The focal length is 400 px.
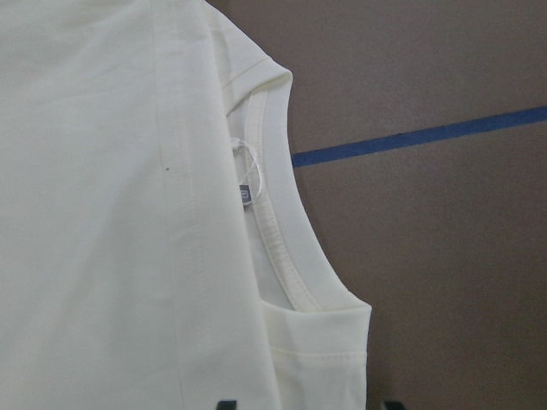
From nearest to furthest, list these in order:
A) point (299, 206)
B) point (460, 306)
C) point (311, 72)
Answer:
1. point (460, 306)
2. point (299, 206)
3. point (311, 72)

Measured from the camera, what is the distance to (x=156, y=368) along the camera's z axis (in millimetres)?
201

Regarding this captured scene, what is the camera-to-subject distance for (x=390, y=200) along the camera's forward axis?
226mm

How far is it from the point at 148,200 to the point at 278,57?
0.14 meters

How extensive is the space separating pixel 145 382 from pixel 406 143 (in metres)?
0.20

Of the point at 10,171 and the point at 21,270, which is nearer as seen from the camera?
the point at 21,270

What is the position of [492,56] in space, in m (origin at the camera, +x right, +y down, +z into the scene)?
(0.144, -0.098, 0.261)

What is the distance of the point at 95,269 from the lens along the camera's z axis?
23.0cm

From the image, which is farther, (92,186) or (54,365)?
(92,186)

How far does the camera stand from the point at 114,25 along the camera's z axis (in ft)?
1.10

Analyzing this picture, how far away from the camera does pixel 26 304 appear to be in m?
0.23

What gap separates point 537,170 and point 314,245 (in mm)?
130

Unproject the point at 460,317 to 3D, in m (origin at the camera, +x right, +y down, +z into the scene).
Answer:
(0.090, 0.054, 0.193)

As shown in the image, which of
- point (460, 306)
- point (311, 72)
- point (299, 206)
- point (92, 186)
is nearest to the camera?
point (460, 306)

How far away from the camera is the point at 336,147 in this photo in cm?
24.7

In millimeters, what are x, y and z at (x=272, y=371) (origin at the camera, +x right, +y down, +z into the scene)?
(-1, 80, 193)

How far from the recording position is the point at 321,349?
19.4 centimetres

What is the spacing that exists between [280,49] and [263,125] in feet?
0.24

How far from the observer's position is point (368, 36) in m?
0.29

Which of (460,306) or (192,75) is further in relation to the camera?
(192,75)

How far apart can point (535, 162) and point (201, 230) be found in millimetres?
193

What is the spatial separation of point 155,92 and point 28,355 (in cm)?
18.4

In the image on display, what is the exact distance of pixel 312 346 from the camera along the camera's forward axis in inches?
7.69
